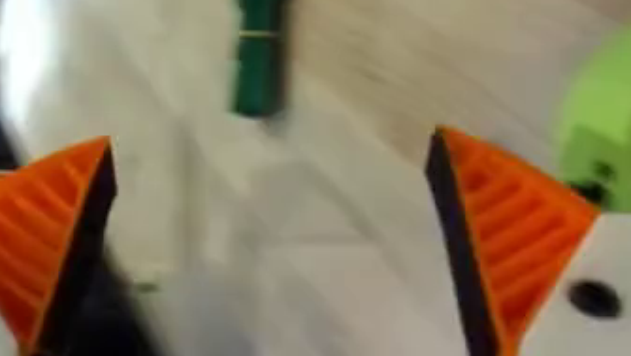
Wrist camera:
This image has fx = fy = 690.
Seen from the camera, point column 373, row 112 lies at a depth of 13 inches.
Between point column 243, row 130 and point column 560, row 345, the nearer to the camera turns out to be point column 560, row 345.
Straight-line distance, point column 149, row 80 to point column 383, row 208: 10 inches.
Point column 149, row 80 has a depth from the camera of 20 inches.
